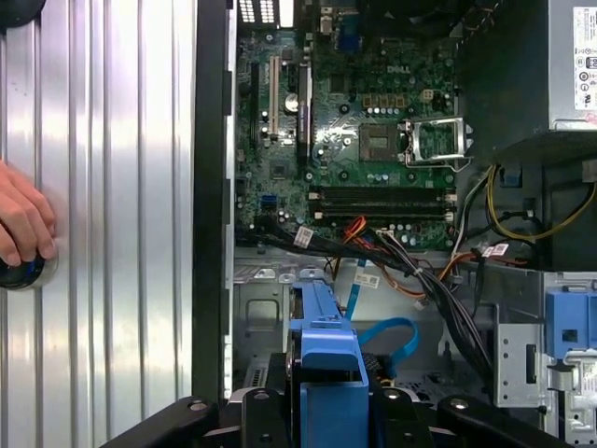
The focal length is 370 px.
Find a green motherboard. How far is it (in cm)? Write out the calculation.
Pixel: (351, 173)
Opposite edges: (340, 233), (349, 51)
Size in pixels = sqrt((349 - 340)^2 + (233 - 51)^2) = 182 px
Physical size: about 20.7 cm
Depth = focal length * physical size / size in pixels = 370 * 20.7 / 182 = 42.1 cm
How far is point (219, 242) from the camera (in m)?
0.251
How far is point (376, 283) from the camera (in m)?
0.367
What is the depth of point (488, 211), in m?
0.393
